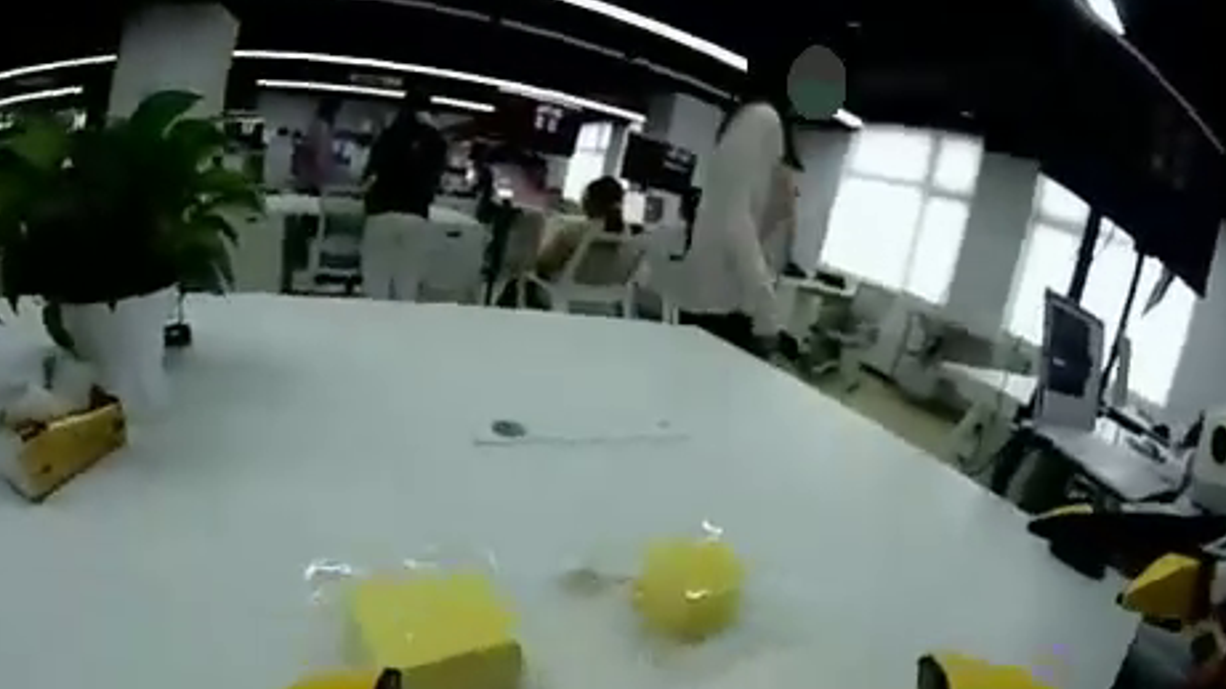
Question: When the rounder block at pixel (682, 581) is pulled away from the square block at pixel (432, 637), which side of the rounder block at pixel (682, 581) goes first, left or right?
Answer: right

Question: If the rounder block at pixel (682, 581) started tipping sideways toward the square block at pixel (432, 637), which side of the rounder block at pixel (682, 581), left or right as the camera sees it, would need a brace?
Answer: left

